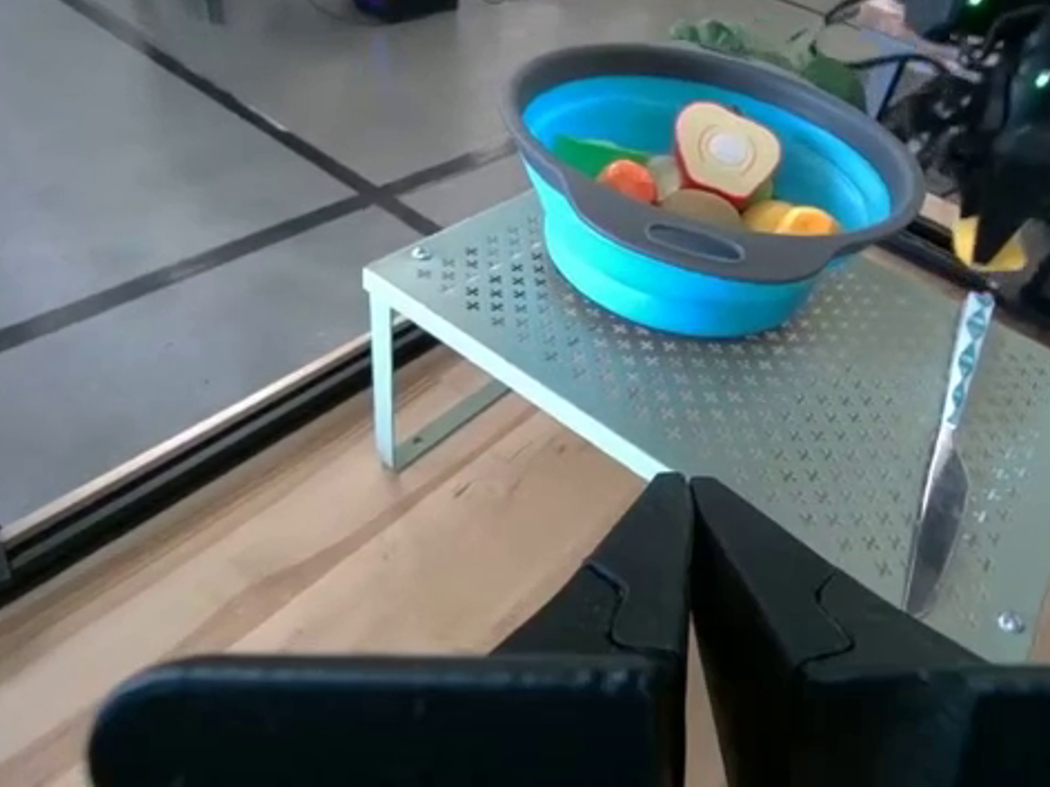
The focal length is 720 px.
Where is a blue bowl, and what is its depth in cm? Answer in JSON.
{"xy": [619, 78], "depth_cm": 39.0}
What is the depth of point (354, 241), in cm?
202.9
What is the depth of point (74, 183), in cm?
201.0
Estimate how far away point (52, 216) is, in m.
1.889
